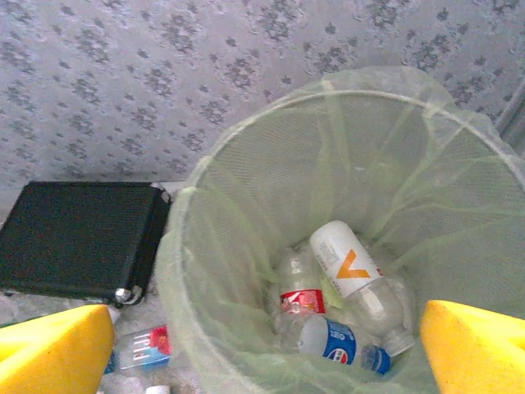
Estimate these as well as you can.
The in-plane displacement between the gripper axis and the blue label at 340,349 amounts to 3.4 inches right and 9.4 inches down.
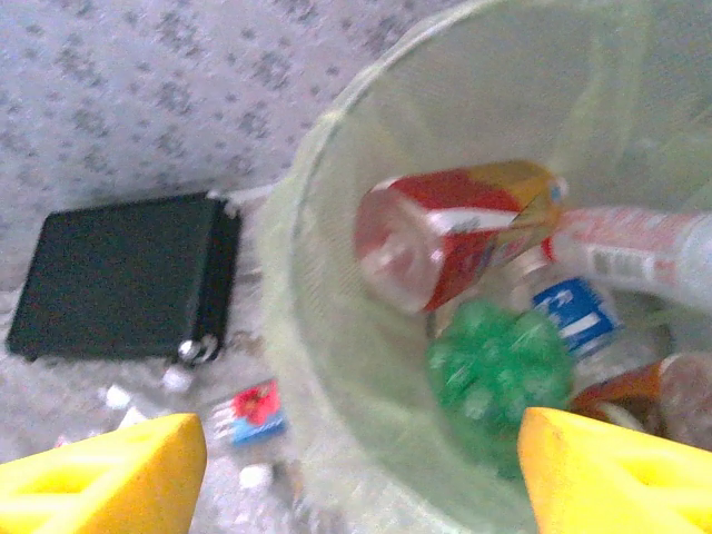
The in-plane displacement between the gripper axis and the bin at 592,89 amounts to 5.3 inches right and 2.3 inches up.
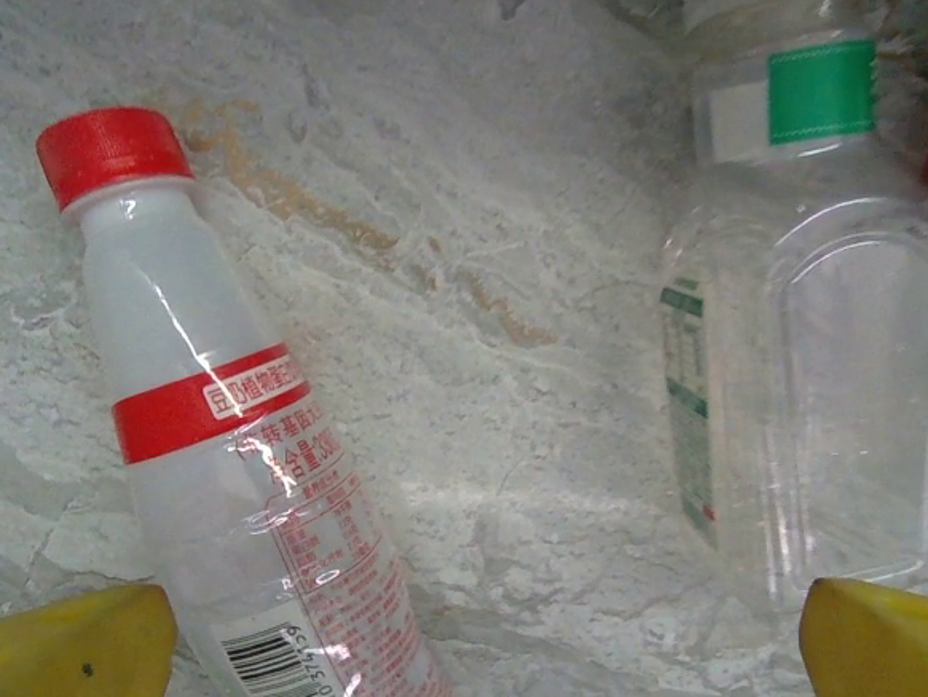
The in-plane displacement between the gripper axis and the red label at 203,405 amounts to 2.4 inches left and 0.3 inches up.
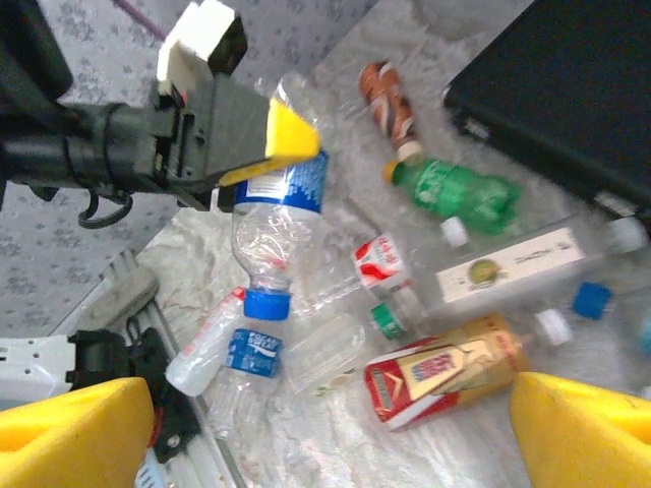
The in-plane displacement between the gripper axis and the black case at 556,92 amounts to 9.5 inches right and 1.6 inches up.
